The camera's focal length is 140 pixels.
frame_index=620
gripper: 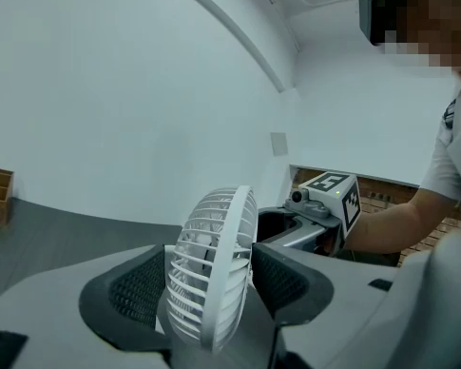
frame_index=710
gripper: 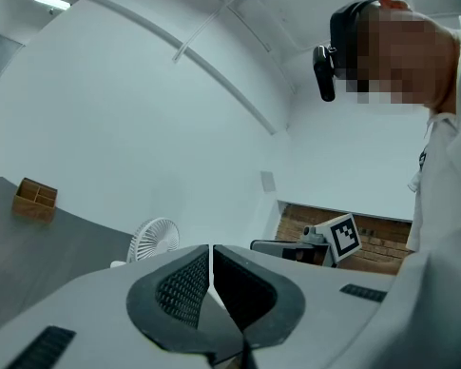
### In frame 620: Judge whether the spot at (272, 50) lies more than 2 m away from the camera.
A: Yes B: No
B: No

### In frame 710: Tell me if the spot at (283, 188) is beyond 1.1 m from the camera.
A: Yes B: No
A: Yes

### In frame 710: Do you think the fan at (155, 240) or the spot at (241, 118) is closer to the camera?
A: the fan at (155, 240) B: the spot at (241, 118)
A: the fan at (155, 240)

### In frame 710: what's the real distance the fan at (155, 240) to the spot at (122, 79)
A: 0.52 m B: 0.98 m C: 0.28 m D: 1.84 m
B: 0.98 m

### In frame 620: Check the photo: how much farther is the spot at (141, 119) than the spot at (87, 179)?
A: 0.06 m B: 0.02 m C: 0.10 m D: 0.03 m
C: 0.10 m

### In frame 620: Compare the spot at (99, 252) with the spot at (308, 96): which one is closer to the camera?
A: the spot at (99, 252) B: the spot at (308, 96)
A: the spot at (99, 252)

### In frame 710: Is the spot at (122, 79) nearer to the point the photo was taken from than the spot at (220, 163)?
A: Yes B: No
A: Yes

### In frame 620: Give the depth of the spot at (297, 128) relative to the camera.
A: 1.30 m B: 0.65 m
A: 1.30 m

